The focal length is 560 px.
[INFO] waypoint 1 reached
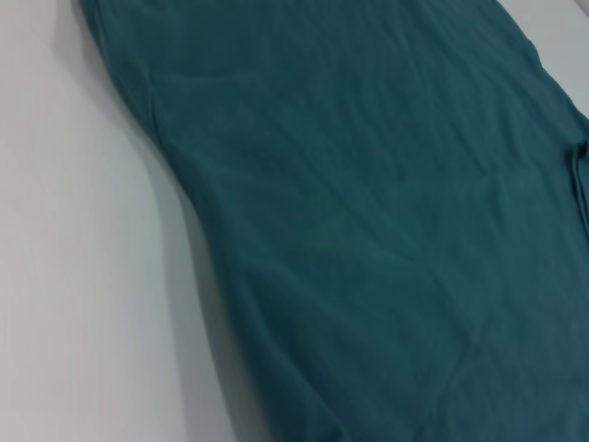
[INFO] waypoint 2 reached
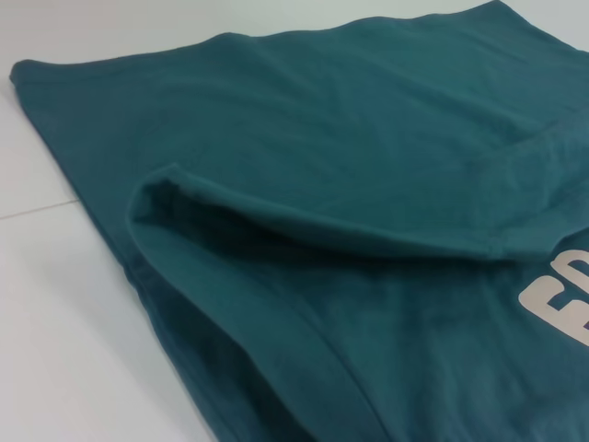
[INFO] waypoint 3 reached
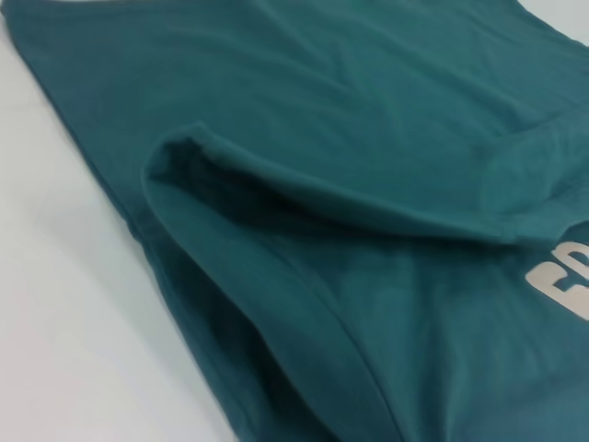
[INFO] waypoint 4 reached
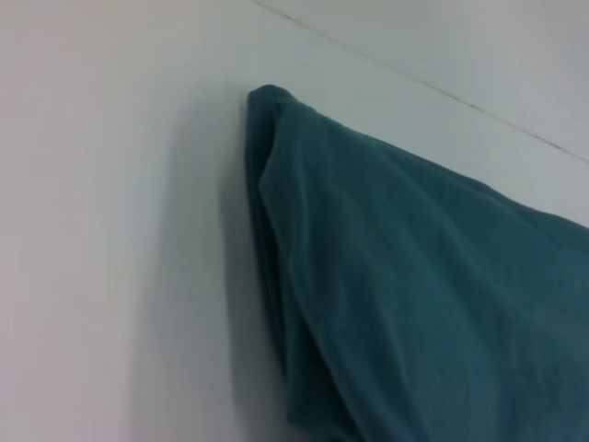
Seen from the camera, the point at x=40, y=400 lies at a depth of 169 millimeters.
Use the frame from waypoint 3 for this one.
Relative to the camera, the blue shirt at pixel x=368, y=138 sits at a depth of 373 millimeters.
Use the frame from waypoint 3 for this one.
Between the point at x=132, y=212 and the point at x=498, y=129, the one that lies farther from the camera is the point at x=498, y=129.
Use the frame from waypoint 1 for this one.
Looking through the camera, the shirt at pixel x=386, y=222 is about 311 millimeters away.
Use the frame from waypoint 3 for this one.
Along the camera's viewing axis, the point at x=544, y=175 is 383 millimeters out.
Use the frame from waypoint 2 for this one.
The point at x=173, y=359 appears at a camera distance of 243 millimeters.
